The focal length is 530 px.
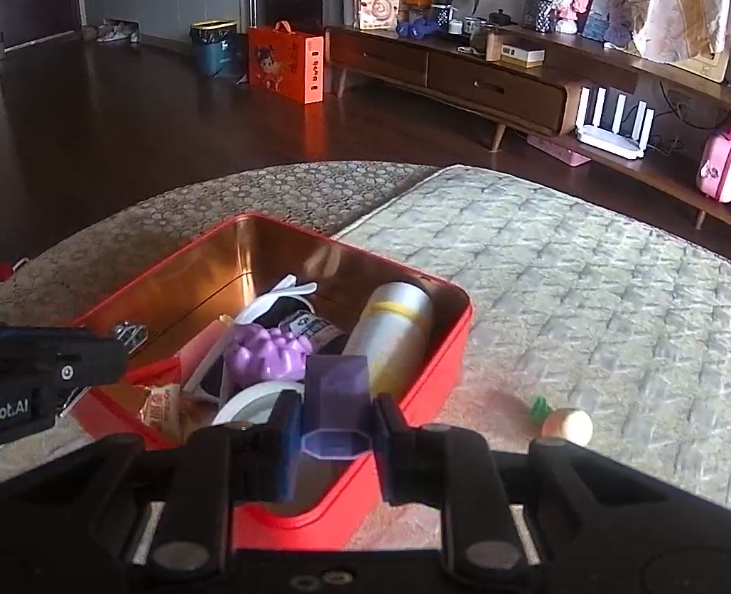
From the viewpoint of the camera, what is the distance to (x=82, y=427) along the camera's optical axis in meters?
0.29

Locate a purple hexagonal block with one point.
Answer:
(336, 400)

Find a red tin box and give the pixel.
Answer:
(421, 364)

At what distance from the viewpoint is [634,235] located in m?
0.49

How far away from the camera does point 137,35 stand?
3.55 m

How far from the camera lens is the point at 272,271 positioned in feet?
1.29

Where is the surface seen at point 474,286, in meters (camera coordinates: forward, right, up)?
(0.423, 0.088, 0.008)

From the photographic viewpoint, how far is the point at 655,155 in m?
1.56

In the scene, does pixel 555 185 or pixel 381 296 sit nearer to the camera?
pixel 381 296

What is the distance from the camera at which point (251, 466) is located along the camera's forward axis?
0.323ft

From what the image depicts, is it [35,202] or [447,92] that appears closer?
[35,202]

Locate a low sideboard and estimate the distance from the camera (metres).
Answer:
(492,80), 1.705 metres

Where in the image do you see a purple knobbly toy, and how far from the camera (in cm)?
[268, 354], 27.5 cm

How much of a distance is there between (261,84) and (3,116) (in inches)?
60.45

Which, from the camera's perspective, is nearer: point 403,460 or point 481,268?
point 403,460

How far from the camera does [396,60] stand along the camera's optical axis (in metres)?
1.97

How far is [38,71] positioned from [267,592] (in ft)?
14.19

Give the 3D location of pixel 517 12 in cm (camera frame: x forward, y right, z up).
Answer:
(181.1, 61.2, 111.1)

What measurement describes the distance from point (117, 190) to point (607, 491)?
1.82 m

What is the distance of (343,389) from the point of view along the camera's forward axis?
139mm

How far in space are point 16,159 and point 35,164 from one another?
16.8 cm

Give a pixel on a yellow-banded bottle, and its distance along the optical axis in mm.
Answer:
[396, 325], 301 mm
